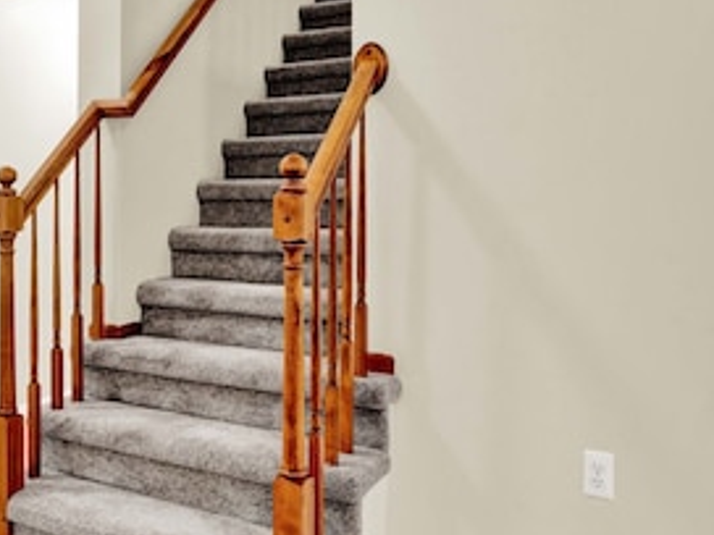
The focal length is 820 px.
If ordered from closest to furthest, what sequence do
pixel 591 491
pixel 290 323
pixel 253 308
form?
pixel 290 323 < pixel 591 491 < pixel 253 308

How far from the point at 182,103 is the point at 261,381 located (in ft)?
4.24

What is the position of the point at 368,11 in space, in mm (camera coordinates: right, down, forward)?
(26, -783, 2517)

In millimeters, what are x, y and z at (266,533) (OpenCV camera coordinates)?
(-257, 717, 2259)

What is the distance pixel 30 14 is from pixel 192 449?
2641mm

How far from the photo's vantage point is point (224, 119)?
3.53 m

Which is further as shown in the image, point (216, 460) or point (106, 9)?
point (106, 9)

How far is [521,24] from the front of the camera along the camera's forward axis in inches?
93.2

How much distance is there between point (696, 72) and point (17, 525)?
2.26m

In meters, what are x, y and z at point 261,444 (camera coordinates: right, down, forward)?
(-0.29, 0.51, 2.38)

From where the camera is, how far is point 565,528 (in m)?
2.40

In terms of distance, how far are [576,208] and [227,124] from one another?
67.9 inches

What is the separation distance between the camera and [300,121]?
11.8ft

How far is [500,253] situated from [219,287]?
104 cm

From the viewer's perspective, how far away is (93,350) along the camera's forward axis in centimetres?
275

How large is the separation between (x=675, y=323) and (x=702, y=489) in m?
0.41

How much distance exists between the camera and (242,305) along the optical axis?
2.82 meters

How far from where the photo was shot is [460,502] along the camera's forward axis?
250 centimetres

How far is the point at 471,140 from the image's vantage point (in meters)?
2.43

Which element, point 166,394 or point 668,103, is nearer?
point 668,103

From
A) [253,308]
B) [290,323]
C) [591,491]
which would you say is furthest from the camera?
[253,308]

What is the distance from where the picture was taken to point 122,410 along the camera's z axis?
2.65 metres

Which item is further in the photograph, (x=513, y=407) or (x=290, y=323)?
(x=513, y=407)
